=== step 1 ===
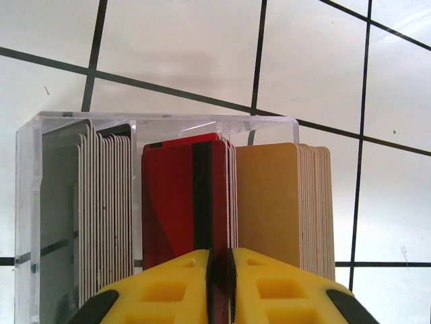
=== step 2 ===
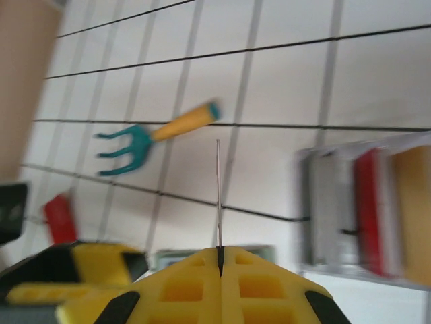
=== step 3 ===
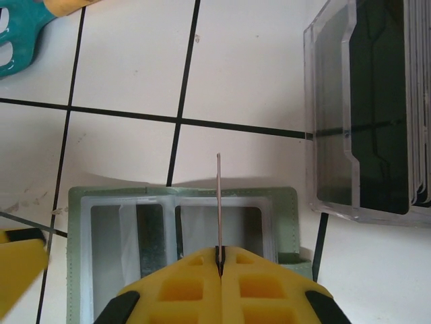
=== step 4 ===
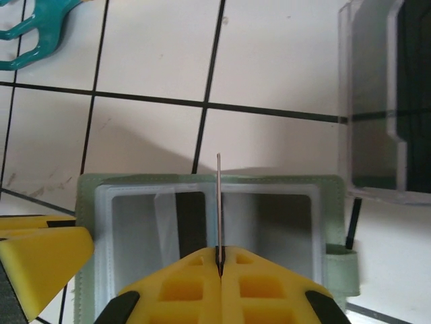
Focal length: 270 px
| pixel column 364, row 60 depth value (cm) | 14.1 |
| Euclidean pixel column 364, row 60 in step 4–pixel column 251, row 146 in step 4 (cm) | 7.7 |
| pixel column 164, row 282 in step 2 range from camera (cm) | 6.9 |
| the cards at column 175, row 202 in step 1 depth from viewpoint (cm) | 9.6 |
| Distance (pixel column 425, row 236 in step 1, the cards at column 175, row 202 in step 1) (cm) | 25.1 |
